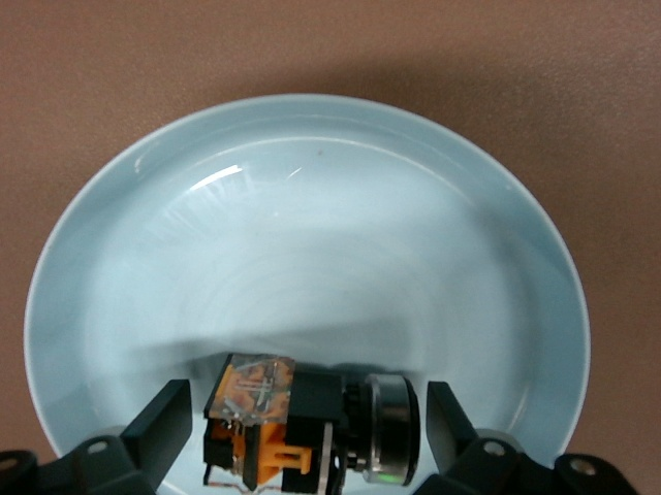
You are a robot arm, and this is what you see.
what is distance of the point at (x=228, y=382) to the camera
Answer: 13.2 cm
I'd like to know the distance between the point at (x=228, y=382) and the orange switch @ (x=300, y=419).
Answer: 2.9 cm
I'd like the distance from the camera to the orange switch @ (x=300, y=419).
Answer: 11.9 cm
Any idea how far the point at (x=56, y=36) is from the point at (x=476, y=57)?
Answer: 12.8 cm
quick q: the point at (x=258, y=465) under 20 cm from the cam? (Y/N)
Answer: Y
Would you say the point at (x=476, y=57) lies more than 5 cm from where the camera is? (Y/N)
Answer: Y
